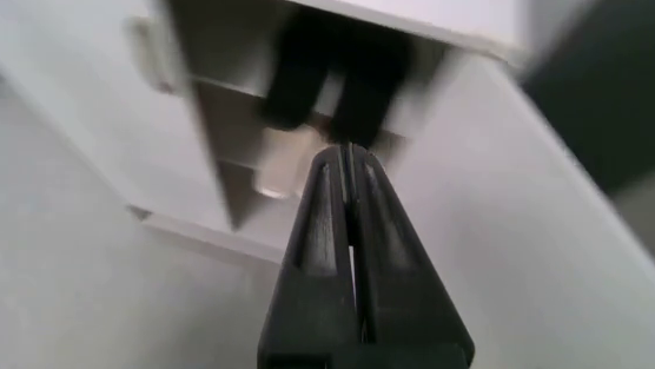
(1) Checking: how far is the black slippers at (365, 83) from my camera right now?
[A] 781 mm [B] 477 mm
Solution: B
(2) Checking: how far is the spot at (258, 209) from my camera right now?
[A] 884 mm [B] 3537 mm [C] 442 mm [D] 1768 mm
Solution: A
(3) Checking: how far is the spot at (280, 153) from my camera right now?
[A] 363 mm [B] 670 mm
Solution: B
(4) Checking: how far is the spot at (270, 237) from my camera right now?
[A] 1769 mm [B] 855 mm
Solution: B
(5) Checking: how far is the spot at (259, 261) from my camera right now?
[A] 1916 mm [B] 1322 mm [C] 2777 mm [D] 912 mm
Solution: D
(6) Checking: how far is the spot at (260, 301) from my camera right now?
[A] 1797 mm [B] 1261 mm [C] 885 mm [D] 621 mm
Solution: C
